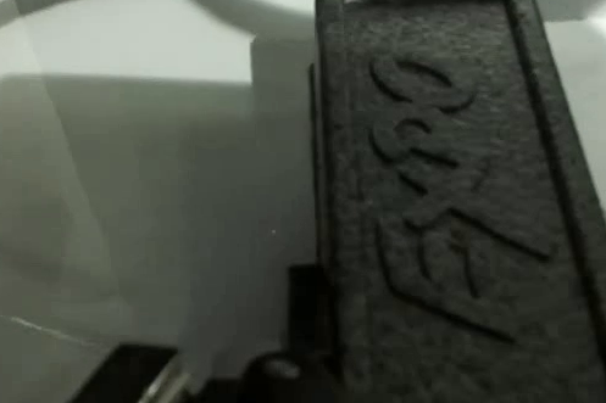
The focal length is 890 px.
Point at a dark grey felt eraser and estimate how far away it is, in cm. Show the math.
Position in the image: (479, 296)
Edge pixels: (320, 253), (600, 209)
Apparent size = √((600 - 320)² + (253 - 209)²) = 283 px
Real size ≈ 4.9 cm
Distance = focal length × real size / apparent size = 890 × 4.9 / 283 = 15.4 cm
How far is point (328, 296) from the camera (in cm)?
14.6
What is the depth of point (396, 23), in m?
0.19
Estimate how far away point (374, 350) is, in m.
0.14
